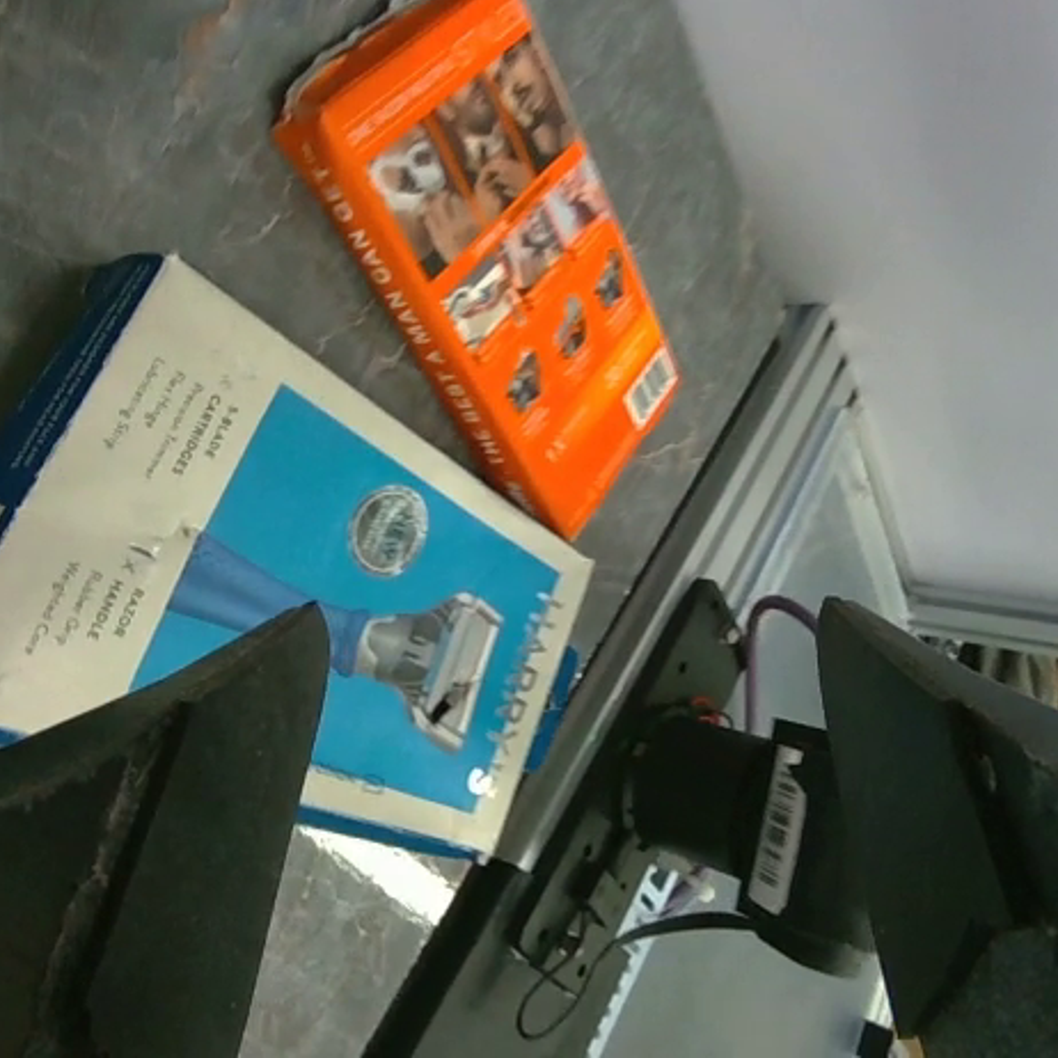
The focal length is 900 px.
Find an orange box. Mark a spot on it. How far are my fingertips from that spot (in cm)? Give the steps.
Where the fingertips would meet: pixel (571, 624), depth ≈ 14.9 cm
Orange box: pixel (433, 136), depth ≈ 27.6 cm
Forward = object depth - fingertip depth = 27.6 - 14.9 = 12.7 cm
Right of the fingertips ≈ -4.4 cm
Down from the fingertips ≈ -13.4 cm
Straight-line distance = √(forward² + right² + down²) = √(12.7² + (-4.4)² + (-13.4)²) = 19.0 cm
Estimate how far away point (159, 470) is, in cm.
21.2
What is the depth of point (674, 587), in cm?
45.2
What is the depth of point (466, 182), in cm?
28.8
